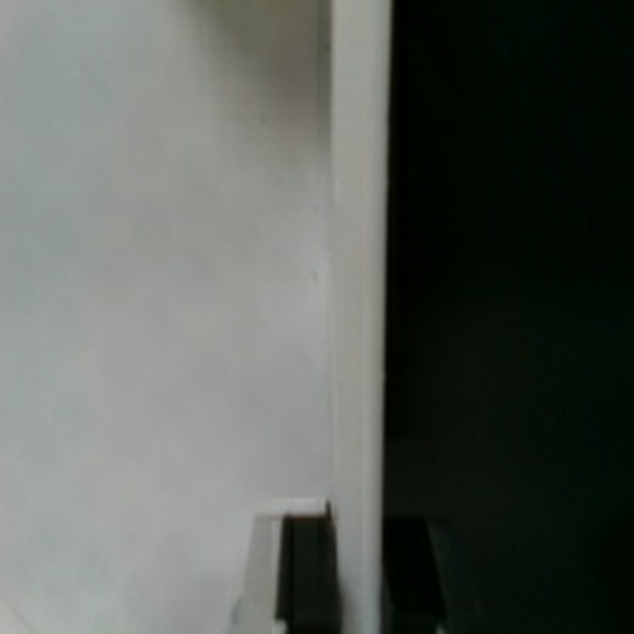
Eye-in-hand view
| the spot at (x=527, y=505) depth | 11 cm. |
